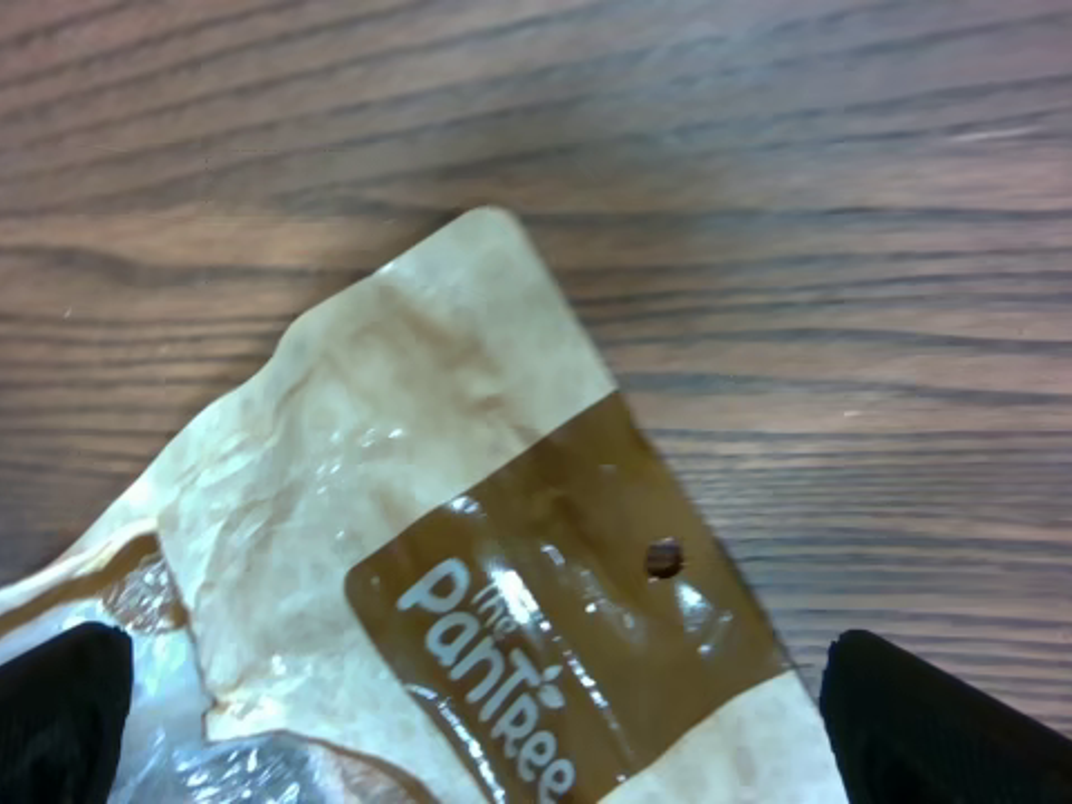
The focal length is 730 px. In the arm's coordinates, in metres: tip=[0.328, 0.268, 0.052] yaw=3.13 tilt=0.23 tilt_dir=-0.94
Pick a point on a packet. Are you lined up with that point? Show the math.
Packet: at (474, 624)
Where the gripper would land: (517, 508)
Offset right in the picture ≈ -0.009 m
Offset up in the picture ≈ -0.025 m
Picture right, in the arm's axes = (cos(yaw), sin(yaw)) = (cos(3.13), sin(3.13)) = (-1.000, 0.012)
Picture up, in the arm's axes = (-sin(yaw), cos(yaw)) = (-0.012, -1.000)
Move = offset right × picture right + offset up × picture up = -0.009 × (-1.000, 0.012) + (-0.025) × (-0.012, -1.000) = (0.009, 0.025) m
New position = tip + move = (0.328, 0.268) + (0.009, 0.025) = (0.337, 0.293) m
Distance to move = √(0.009² + 0.025²) = 0.027 m
Lined up (within 0.02 m)? 0.027 ≥ 0.02, so no
